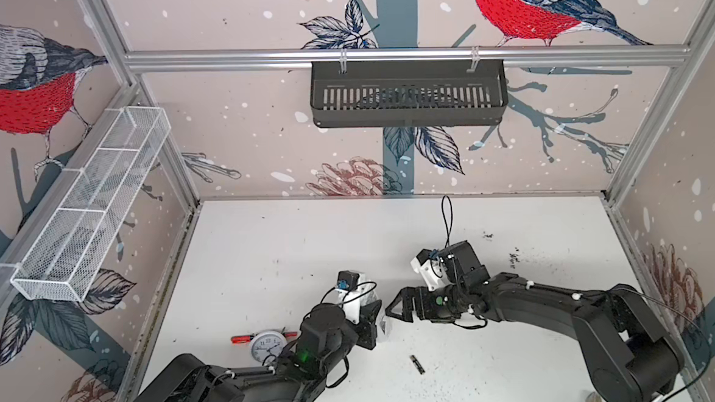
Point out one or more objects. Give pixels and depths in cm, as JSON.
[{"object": "white wire mesh shelf", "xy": [108, 185], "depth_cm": 84.4}]
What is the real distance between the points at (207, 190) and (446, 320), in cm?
81.1
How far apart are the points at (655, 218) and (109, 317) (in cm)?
129.1
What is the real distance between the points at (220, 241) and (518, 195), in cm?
83.9
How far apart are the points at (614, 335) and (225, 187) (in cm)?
108.2
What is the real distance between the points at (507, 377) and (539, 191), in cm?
59.8
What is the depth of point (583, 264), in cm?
109.1
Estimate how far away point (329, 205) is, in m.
1.281
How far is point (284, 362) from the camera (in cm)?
68.5
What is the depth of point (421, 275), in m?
0.903
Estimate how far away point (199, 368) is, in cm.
51.3
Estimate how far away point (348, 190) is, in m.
1.289
